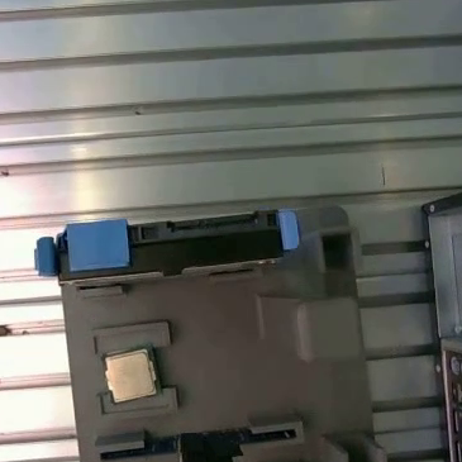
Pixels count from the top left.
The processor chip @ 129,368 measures 1.4 inches across.
